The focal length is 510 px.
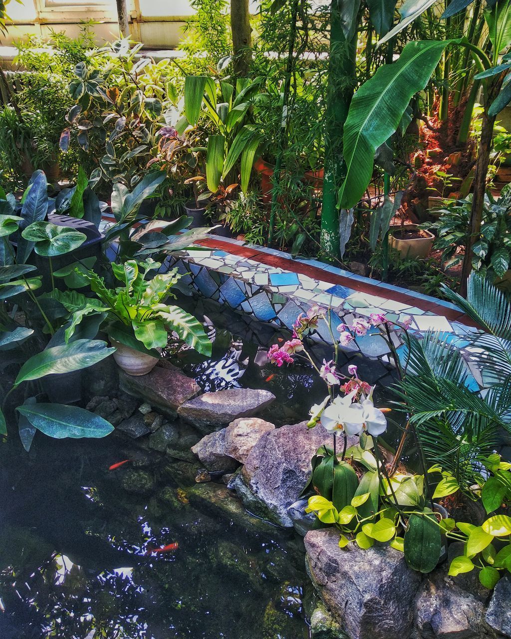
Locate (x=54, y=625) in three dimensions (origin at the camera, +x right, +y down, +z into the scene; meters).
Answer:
(-0.69, 1.05, 1.75)

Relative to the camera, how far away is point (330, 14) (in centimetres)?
327

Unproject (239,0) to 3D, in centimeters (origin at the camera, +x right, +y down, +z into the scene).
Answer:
(-13, -261, 418)

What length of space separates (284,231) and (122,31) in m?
4.23

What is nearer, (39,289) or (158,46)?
(39,289)

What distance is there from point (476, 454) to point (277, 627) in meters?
0.89

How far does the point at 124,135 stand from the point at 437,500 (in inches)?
174

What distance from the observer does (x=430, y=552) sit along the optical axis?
63.7 inches

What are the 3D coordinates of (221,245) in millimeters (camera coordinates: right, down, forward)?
(-279, -609, 4227)

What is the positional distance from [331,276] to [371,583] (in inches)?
90.5

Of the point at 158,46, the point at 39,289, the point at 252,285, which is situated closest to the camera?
the point at 39,289

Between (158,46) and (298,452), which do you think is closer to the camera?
(298,452)

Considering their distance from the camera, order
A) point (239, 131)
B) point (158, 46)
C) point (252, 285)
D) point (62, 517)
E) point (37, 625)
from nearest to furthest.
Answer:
1. point (37, 625)
2. point (62, 517)
3. point (252, 285)
4. point (239, 131)
5. point (158, 46)

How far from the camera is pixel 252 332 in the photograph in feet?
11.5

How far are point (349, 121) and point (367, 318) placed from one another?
1.16m

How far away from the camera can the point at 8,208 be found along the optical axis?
2.89 metres

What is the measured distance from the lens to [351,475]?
187 centimetres

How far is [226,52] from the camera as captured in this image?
15.0 ft

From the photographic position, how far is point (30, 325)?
2.83 m

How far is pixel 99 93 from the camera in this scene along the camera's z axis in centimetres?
471

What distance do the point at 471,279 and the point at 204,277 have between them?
7.67ft

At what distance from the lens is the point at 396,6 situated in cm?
448
